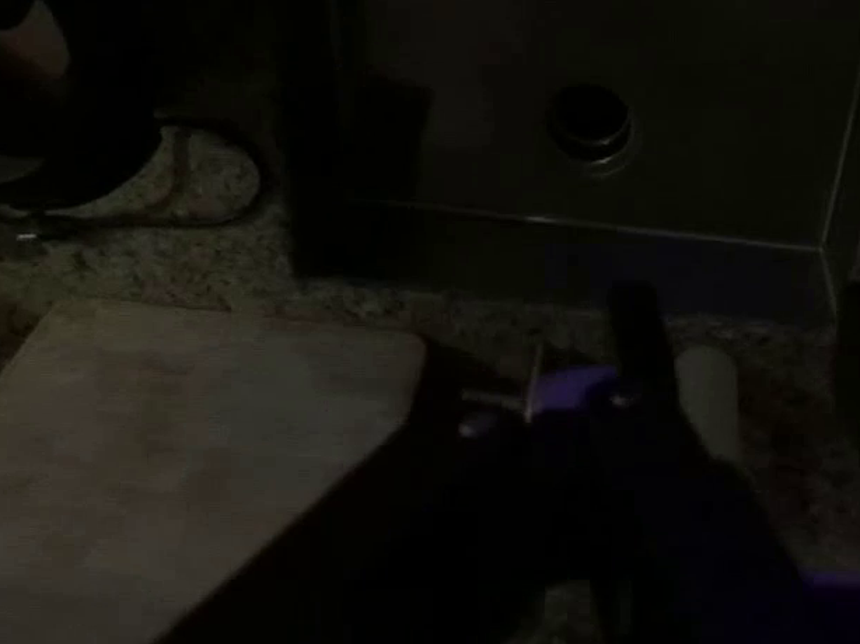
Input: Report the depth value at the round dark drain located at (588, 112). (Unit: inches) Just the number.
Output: 40.8
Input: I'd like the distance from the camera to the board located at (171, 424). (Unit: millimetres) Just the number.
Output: 919
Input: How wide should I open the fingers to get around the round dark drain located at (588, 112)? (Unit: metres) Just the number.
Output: 0.086
